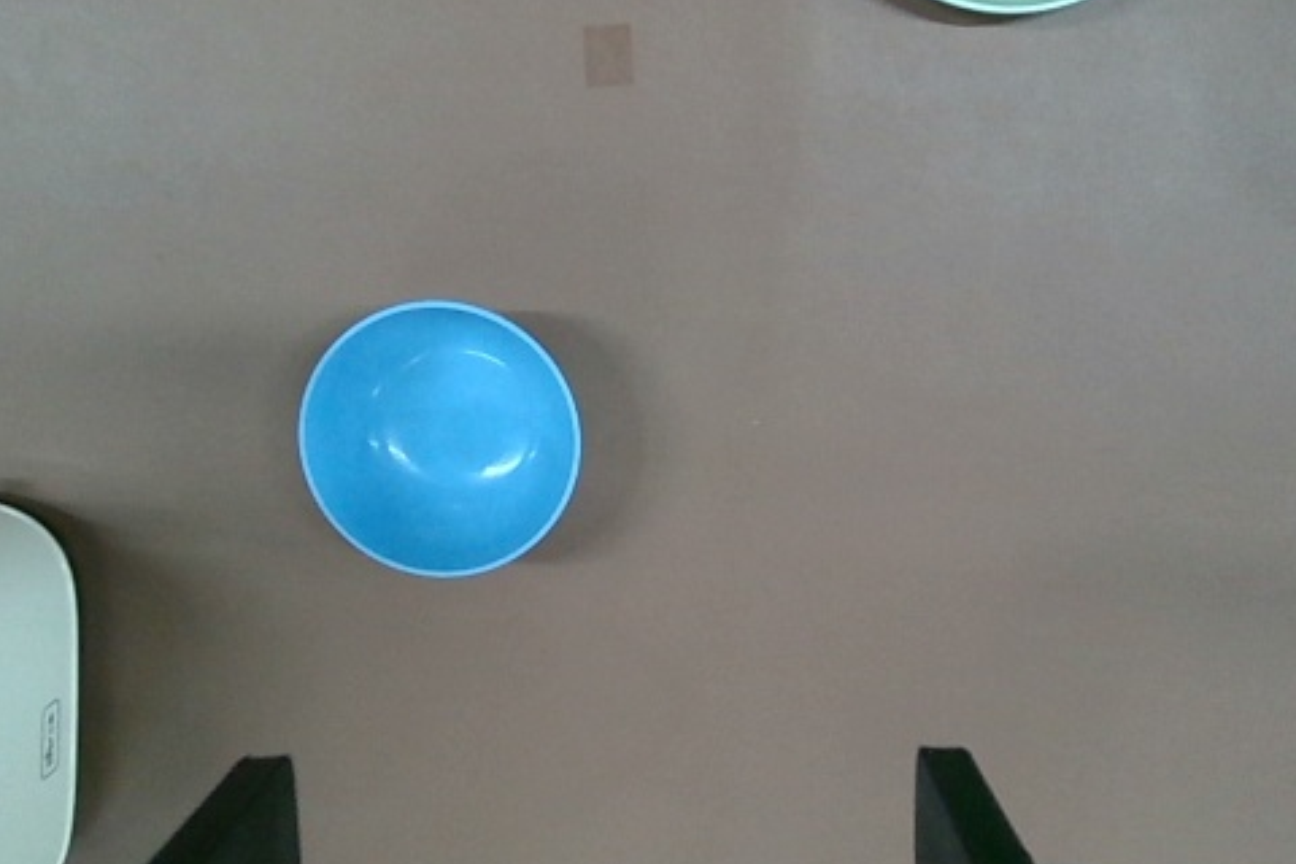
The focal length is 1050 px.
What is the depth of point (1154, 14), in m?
0.518
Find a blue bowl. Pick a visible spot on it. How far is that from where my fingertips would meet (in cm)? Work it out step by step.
Where the fingertips would meet: pixel (612, 771), depth ~ 16.4 cm
Blue bowl: pixel (438, 425), depth ~ 54.5 cm
Forward = object depth - fingertip depth = 54.5 - 16.4 = 38.1 cm
Right of the fingertips ~ -11.4 cm
Down from the fingertips ~ -3.7 cm
Straight-line distance = sqrt(forward**2 + right**2 + down**2) = sqrt(38.1**2 + (-11.4)**2 + (-3.7)**2) = 39.9 cm
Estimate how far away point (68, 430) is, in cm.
55.6
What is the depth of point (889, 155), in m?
0.530
